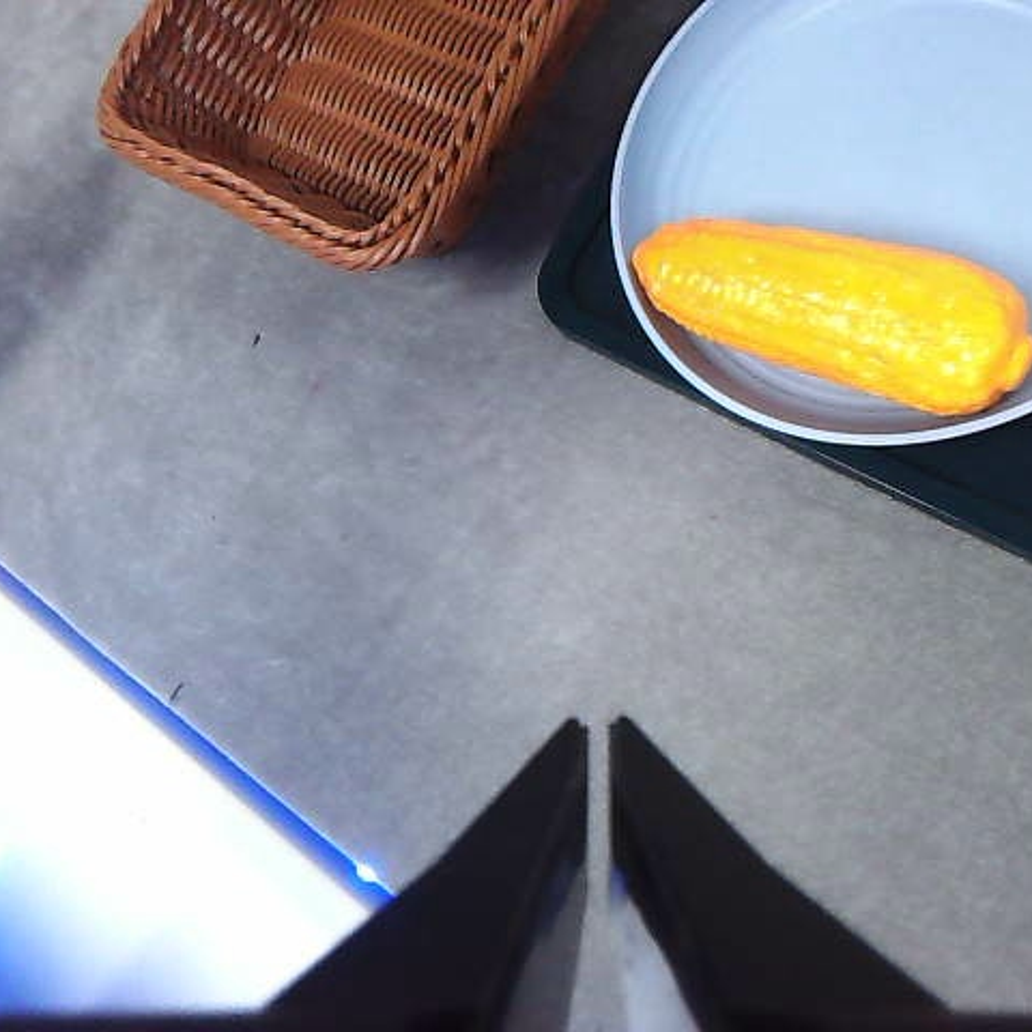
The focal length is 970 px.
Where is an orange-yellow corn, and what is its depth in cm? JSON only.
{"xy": [835, 317], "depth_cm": 30.1}
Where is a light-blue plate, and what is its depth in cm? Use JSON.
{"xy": [1007, 130], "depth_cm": 33.8}
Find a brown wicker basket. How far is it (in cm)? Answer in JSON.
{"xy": [321, 130], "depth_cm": 43.9}
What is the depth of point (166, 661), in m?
0.42
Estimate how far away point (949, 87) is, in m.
0.35
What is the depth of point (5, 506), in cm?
47.3
